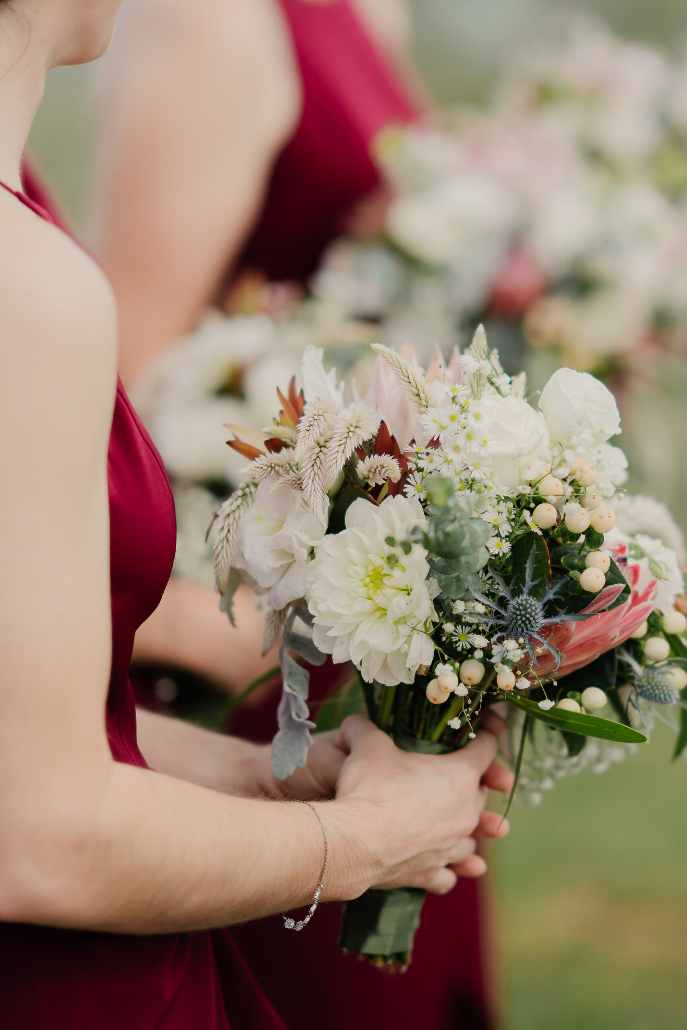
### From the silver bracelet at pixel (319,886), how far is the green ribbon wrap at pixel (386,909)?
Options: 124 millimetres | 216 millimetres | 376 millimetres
124 millimetres

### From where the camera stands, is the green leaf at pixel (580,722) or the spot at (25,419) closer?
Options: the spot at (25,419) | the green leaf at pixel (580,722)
the spot at (25,419)

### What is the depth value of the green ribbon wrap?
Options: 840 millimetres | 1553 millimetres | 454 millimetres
840 millimetres

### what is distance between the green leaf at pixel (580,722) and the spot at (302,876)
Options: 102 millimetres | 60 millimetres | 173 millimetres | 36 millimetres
173 millimetres

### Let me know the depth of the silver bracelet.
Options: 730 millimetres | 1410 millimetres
730 millimetres

